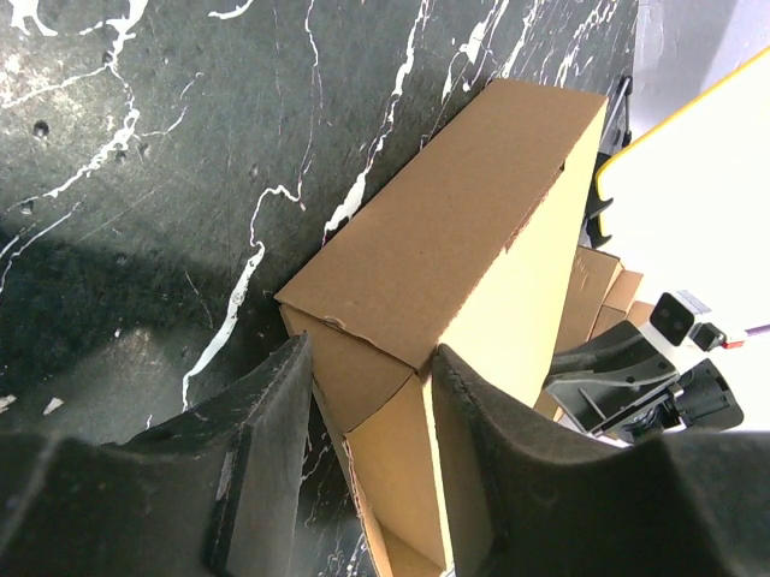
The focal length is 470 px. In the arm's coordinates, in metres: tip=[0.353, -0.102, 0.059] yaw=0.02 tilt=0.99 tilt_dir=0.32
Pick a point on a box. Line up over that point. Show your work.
Box: pixel (458, 255)
Where the gripper would land: (370, 351)
Error right in the image ≈ 0.046 m
Error up in the image ≈ 0.014 m
Image right, in the arm's axes = (cos(yaw), sin(yaw)) = (cos(0.02), sin(0.02)) = (1.000, 0.020)
Image up, in the arm's axes = (-sin(yaw), cos(yaw)) = (-0.020, 1.000)
Move = error right × image right + error up × image up = 0.046 × (1.000, 0.020) + 0.014 × (-0.020, 1.000) = (0.046, 0.015) m
Goal = tip + move = (0.353, -0.102) + (0.046, 0.015) = (0.399, -0.087) m
Distance to move = √(0.046² + 0.015²) = 0.048 m
Lined up already (within 0.02 m)? 0.048 ≥ 0.02, so no
